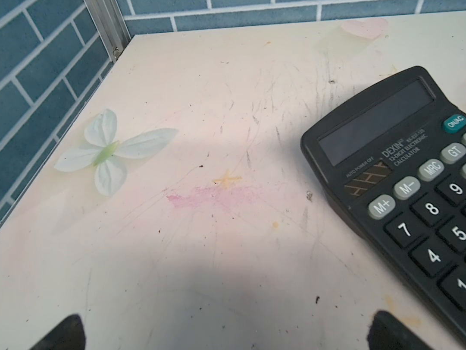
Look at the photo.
Q1. you're the gripper. is the black calculator at (463, 209) less than 11 cm from your fingertips?
A1. No.

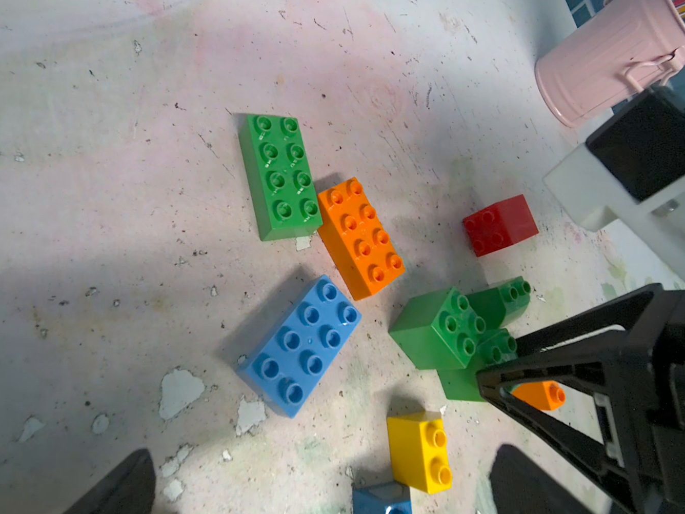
Q2. you're the gripper. is the long blue brick at (300, 345) less than 4.5 cm from your fingertips?
A2. No.

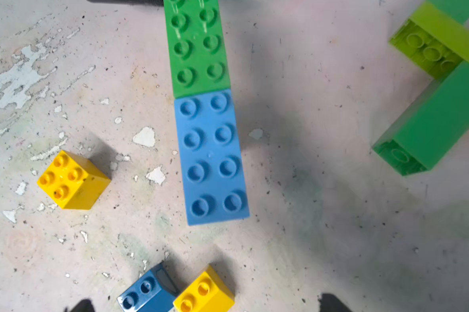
Q3. you're the gripper. is the small yellow brick at (202, 300) less than 7.9 cm from your fingertips?
A3. No.

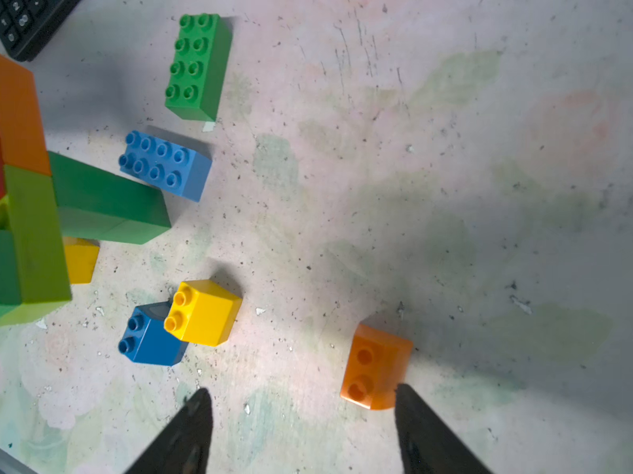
Q4. you're the gripper. is the calculator at (24, 24) less than 25 cm from your fingertips?
A4. No.

